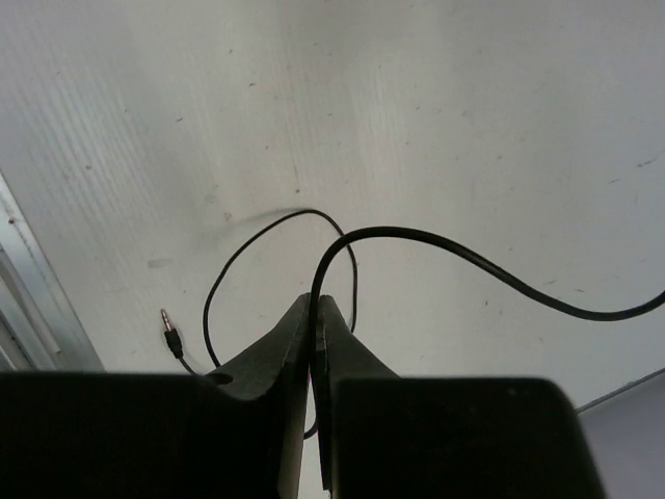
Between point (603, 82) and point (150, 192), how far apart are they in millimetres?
340

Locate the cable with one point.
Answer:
[468, 255]

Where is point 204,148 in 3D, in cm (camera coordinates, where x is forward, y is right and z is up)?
(24.0, -7.6, 6.4)

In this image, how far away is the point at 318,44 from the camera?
0.783ft

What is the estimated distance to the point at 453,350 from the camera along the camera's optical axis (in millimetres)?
367

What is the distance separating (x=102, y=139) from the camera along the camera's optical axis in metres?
0.222

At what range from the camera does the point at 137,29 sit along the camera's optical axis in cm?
20.9

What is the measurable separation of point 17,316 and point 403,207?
0.847 ft

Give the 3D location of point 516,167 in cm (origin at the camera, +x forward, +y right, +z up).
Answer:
(31.6, 14.4, 6.9)

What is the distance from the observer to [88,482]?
0.095 feet

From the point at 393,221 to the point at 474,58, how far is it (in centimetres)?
12.2

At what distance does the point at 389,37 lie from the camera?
0.250 metres

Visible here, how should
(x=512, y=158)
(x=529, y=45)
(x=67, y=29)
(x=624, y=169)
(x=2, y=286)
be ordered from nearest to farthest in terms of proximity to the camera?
(x=67, y=29), (x=2, y=286), (x=529, y=45), (x=512, y=158), (x=624, y=169)

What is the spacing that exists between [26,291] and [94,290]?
0.036 metres

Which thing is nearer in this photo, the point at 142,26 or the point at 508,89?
the point at 142,26

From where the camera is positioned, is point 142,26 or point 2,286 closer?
point 142,26

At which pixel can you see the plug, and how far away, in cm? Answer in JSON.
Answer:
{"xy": [168, 327], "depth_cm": 27.3}

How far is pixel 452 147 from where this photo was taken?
0.955 feet

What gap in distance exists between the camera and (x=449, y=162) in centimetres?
29.5
